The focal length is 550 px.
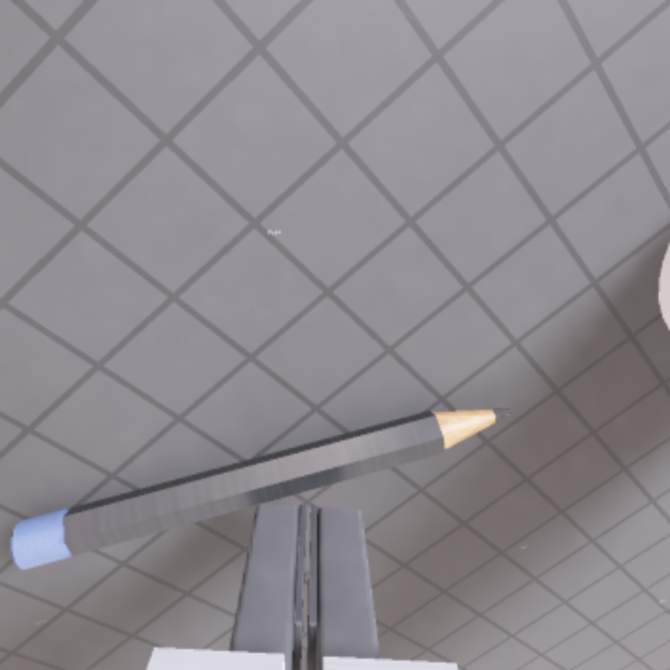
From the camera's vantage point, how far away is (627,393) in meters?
0.159

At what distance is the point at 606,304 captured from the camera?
139 mm

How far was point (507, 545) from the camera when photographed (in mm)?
187

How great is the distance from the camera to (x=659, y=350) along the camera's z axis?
5.99 inches

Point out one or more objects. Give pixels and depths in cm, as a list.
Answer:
- pencil (241,484): 13.3 cm

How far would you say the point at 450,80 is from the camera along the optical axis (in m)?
0.098

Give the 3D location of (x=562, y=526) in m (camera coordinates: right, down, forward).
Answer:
(0.070, 0.058, 0.188)

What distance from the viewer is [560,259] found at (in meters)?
0.128

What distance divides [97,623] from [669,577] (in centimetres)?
19.5

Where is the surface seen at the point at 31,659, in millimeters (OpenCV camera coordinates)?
(-87, 91, 166)

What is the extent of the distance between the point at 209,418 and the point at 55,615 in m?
0.078

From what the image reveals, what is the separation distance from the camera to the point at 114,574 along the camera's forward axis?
153 mm

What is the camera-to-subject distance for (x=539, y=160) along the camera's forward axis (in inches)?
4.42
